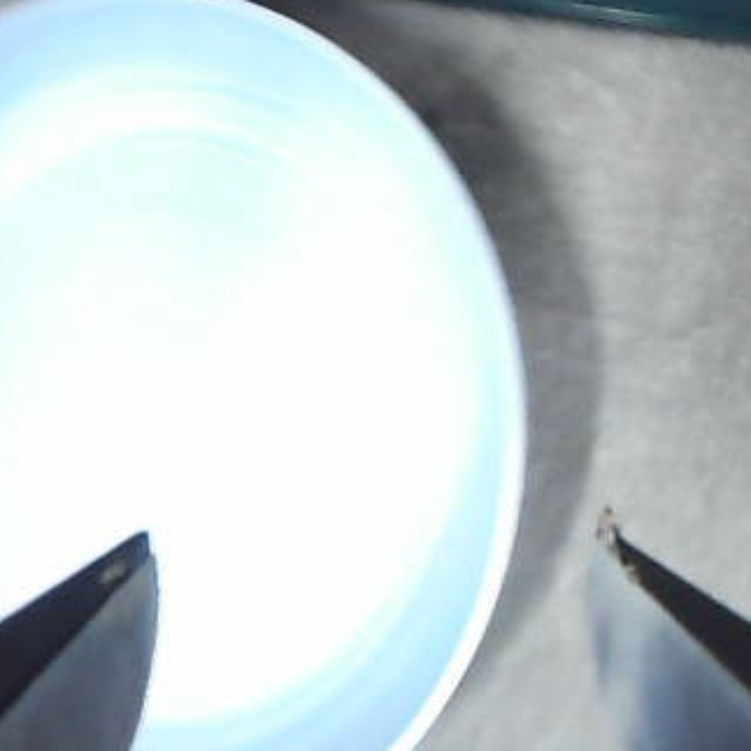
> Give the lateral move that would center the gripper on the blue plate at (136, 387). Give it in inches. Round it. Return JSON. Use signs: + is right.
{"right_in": -2}
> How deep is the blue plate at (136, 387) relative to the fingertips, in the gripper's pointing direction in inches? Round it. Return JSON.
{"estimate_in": 5}
